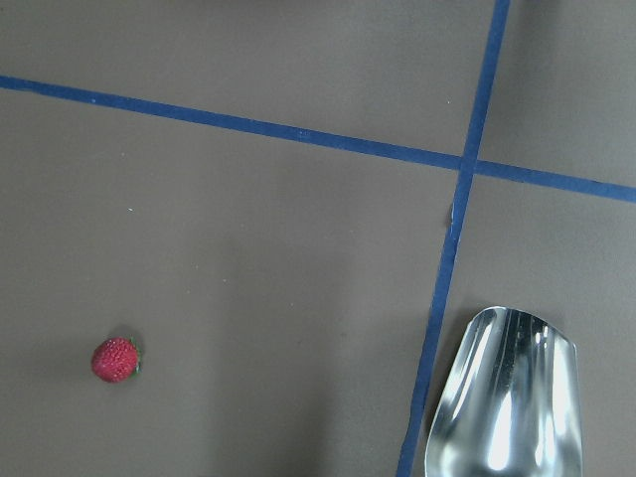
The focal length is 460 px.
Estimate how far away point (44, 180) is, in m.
0.360
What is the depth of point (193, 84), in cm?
34.8
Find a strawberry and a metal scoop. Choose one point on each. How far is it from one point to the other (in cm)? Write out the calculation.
Strawberry: at (115, 360), depth ≈ 33.0 cm
Metal scoop: at (507, 421), depth ≈ 30.4 cm
Difference in the image plane ≈ 27.3 cm
Depth difference = 33.0 − 30.4 = 2.6 cm
Straight-line distance = √(difference in the image plane² + depth difference²) = √(27.3² + 2.6²) = 27.4 cm
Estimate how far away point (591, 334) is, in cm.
31.9
